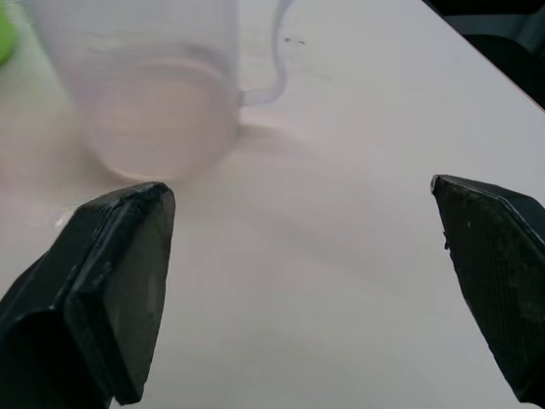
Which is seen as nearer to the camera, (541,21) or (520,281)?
(520,281)

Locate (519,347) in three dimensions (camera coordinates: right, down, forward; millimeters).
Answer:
(43, 25, 66)

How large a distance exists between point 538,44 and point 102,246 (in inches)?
45.60

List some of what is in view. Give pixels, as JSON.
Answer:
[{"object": "cup", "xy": [155, 89]}]

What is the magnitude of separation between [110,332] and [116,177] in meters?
0.179

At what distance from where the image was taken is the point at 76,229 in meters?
0.066

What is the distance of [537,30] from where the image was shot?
2.978ft

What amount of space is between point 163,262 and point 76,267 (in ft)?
0.093

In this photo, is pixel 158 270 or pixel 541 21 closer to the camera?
pixel 158 270

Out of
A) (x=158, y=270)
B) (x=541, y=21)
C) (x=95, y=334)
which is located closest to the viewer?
(x=95, y=334)

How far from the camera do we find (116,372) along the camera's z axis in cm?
6.5

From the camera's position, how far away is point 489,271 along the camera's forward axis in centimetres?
7.3

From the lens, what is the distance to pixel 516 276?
6.6 centimetres

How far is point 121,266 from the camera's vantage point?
2.48 inches

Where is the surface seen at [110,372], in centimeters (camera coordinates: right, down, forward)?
(-2.7, 2.8, 6.5)

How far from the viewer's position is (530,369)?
0.208 ft

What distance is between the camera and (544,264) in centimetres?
5.9
